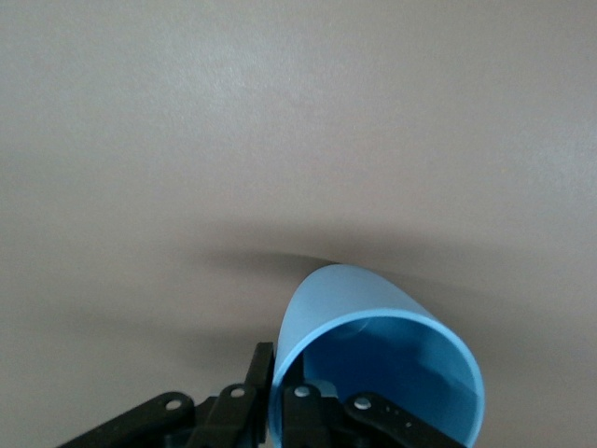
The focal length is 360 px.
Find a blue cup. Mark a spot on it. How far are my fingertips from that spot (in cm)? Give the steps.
Where the fingertips would meet: pixel (278, 364), depth ≈ 16.4 cm
Blue cup: pixel (364, 336), depth ≈ 23.0 cm
Ahead = object depth - fingertip depth = 23.0 - 16.4 = 6.6 cm
Right of the fingertips ≈ 5.0 cm
Down from the fingertips ≈ 0.7 cm
Straight-line distance = √(ahead² + right² + down²) = √(6.6² + 5.0² + 0.7²) = 8.3 cm
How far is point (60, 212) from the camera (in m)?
0.22
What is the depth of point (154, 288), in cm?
22.6
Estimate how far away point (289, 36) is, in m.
0.20
